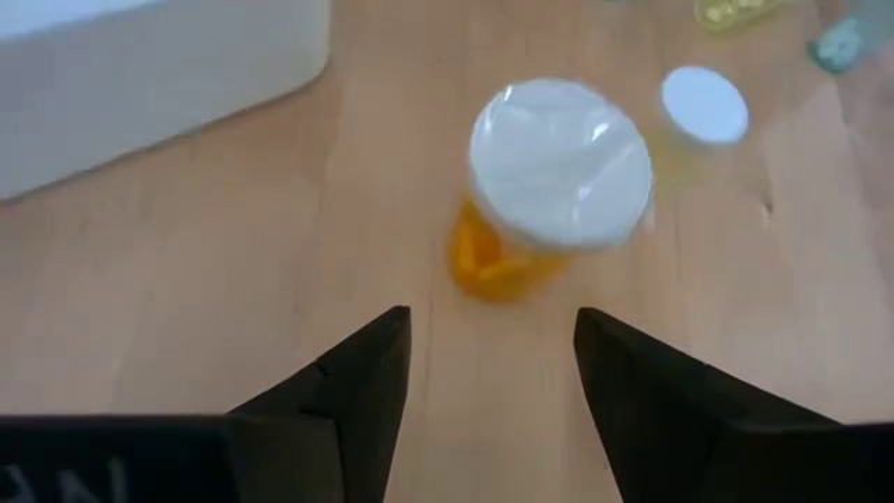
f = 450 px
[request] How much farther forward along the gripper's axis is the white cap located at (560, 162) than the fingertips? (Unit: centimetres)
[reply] 1.1
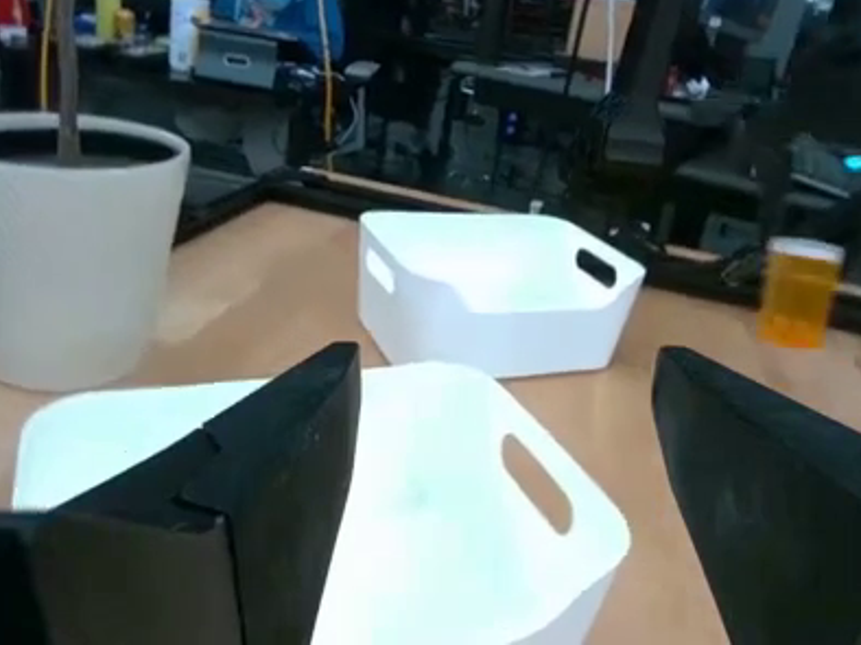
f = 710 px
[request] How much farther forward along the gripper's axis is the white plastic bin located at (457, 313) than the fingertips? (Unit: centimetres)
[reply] 32.2
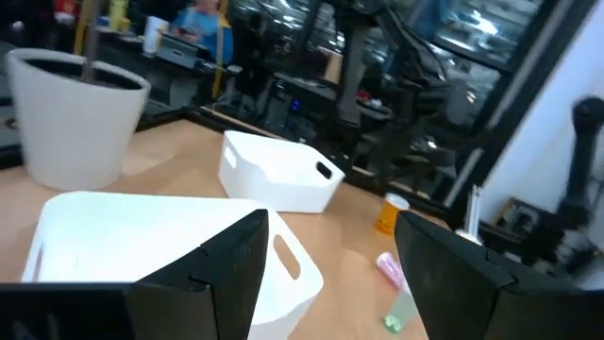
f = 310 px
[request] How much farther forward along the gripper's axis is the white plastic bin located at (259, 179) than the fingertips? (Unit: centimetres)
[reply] 32.2
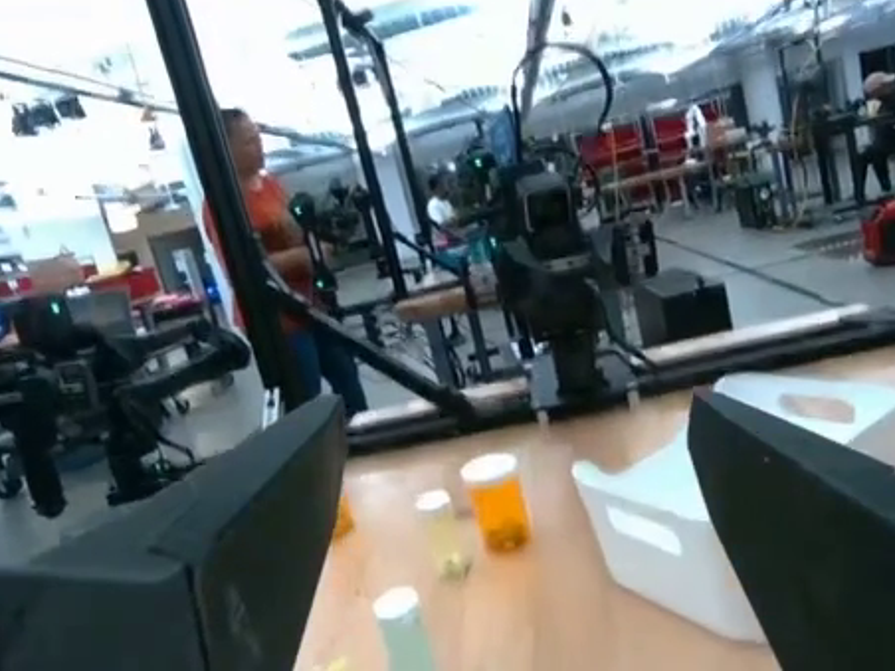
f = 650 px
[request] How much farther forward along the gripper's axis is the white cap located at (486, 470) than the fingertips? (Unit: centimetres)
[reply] 34.1
